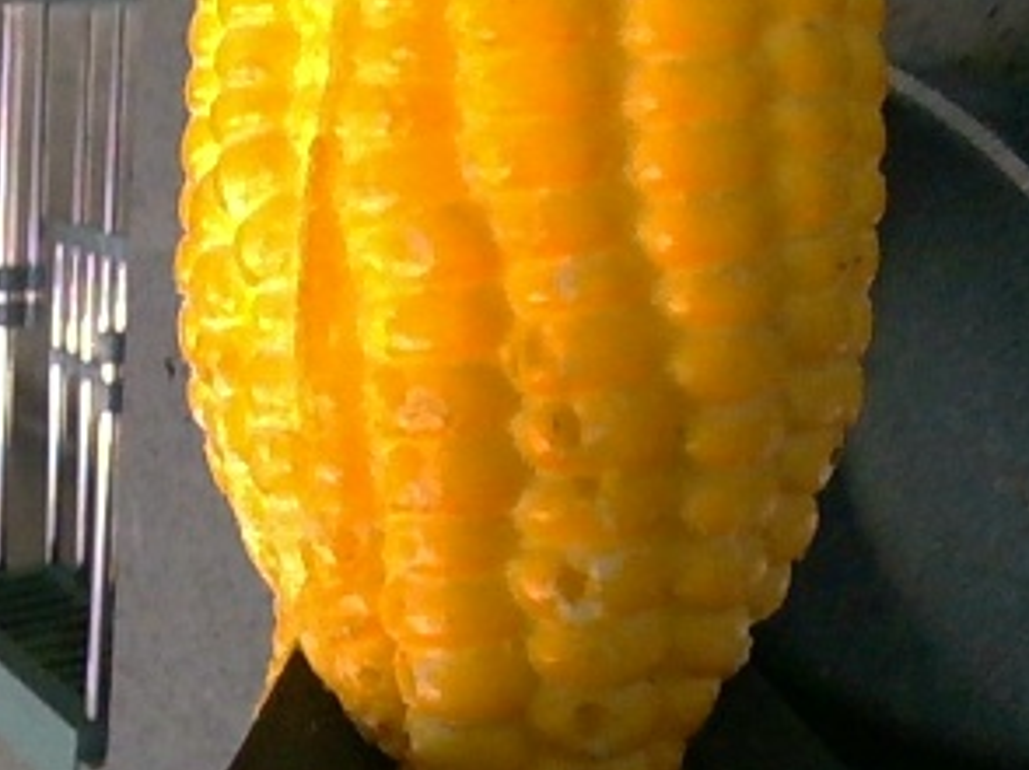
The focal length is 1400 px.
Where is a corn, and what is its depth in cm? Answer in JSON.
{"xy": [540, 71], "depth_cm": 7.2}
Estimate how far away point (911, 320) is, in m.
0.271
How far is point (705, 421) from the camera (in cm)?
7.2
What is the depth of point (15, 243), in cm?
61.8
